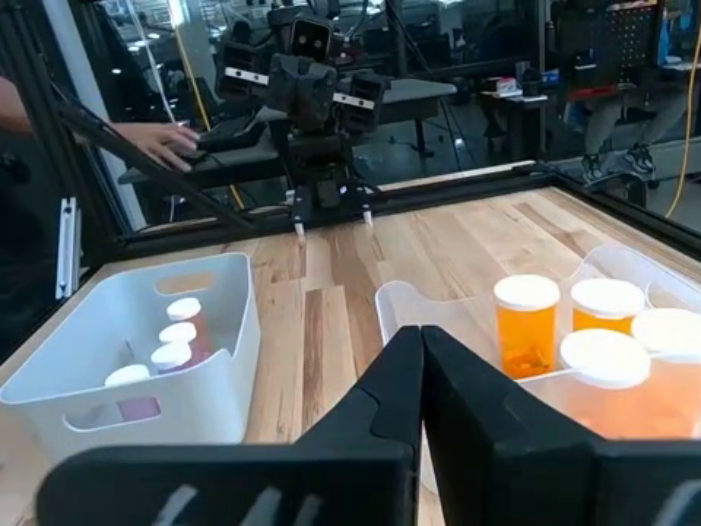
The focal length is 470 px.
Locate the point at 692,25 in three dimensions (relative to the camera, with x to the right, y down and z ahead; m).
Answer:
(1.782, -1.236, 2.319)

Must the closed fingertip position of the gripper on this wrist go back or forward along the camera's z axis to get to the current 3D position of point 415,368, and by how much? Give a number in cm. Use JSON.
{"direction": "back", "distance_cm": 2.8}

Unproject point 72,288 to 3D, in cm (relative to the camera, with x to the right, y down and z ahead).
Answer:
(-37.5, 3.5, 66.2)

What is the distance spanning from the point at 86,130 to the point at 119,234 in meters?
0.17

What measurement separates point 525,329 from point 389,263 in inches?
10.83

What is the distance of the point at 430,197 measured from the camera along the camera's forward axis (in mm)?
759

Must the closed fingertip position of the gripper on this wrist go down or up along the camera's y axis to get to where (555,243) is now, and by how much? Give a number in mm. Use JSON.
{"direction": "up", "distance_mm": 42}

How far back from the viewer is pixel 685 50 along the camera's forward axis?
2.36 m

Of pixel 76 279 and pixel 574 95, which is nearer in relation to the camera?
pixel 76 279

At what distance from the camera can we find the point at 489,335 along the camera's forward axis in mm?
407

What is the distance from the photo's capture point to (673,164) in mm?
3263

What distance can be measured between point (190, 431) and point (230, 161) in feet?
2.82

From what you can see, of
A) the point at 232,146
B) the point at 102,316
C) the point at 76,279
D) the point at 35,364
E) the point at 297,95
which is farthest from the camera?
the point at 232,146

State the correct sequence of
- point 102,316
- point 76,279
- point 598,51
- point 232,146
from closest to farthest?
point 102,316 < point 76,279 < point 232,146 < point 598,51

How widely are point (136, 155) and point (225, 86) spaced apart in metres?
0.23

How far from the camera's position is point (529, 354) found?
0.33 metres

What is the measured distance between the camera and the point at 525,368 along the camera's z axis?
0.34 m

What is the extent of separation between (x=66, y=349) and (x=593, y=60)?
2.45 meters

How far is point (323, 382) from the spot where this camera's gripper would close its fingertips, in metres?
0.29

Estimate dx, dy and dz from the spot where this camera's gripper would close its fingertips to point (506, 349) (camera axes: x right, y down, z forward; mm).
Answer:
(96, 45, 230)

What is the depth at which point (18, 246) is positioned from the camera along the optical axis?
81.8 centimetres

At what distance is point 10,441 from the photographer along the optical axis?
1.268 feet

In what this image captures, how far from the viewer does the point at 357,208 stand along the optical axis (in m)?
0.74

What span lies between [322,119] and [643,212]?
406 millimetres

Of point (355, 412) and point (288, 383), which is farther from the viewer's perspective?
point (288, 383)

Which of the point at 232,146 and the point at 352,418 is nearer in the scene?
the point at 352,418

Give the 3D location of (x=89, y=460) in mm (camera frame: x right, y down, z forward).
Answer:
(-19, 15, 36)
